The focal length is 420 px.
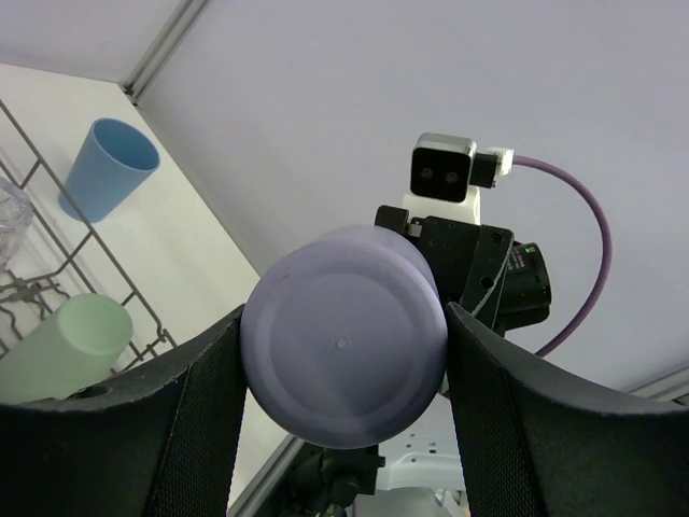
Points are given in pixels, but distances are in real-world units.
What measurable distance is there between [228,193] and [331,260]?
31.27 inches

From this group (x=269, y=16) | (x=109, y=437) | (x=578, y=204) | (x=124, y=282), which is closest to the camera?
(x=109, y=437)

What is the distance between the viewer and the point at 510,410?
0.260 ft

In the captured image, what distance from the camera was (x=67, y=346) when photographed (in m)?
0.328

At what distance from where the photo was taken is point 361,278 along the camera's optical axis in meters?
0.117

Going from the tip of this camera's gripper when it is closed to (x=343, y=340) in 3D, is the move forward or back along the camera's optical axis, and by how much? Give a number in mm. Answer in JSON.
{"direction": "back", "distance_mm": 31}

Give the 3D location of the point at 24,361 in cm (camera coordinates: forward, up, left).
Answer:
(34.8, -8.4, 27.2)

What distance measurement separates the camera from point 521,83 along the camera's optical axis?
645 millimetres

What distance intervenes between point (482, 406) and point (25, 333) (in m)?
0.503

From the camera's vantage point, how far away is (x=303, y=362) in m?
0.119

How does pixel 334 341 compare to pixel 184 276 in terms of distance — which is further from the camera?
pixel 184 276

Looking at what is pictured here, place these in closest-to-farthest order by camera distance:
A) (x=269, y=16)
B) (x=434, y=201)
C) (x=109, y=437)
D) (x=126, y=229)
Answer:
(x=109, y=437) < (x=434, y=201) < (x=126, y=229) < (x=269, y=16)

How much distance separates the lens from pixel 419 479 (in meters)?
0.503

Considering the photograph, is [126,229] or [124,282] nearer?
[124,282]

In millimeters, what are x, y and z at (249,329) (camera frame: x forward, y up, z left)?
(123, -20, 30)

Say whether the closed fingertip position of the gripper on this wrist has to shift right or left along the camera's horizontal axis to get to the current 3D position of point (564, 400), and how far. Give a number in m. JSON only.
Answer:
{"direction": "right", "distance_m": 0.035}

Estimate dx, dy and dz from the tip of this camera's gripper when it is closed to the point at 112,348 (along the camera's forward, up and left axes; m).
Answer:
(0.200, -0.055, 0.197)

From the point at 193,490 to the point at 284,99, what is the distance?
0.770 metres

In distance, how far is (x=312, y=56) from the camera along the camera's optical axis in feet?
2.421

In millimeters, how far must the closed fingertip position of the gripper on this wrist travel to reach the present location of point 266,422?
523

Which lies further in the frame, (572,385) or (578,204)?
(578,204)

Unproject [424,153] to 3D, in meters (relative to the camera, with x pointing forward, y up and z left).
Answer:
(0.290, 0.073, -0.051)

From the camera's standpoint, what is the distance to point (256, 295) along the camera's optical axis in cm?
12.2

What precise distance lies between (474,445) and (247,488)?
0.512m

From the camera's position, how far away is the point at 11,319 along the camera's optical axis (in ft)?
1.421

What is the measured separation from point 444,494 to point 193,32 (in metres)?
1.016

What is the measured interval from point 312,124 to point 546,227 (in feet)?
1.452
